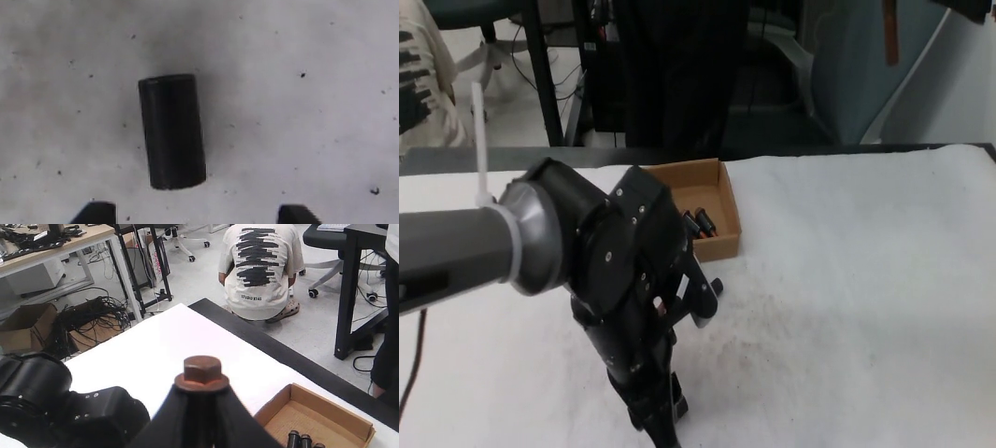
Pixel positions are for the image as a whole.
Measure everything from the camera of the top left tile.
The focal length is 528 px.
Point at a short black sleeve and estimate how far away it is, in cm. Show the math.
Position in the image: (171, 131)
Edge pixels: (166, 75), (179, 189)
Size in the image = sqrt((179 - 166)^2 + (189 - 75)^2) = 115 px
True size ≈ 3.4 cm
Depth = focal length * true size / size in the image = 528 * 3.4 / 115 = 15.6 cm
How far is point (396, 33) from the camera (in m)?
0.17
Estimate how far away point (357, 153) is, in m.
0.17
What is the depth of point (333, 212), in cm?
17.3
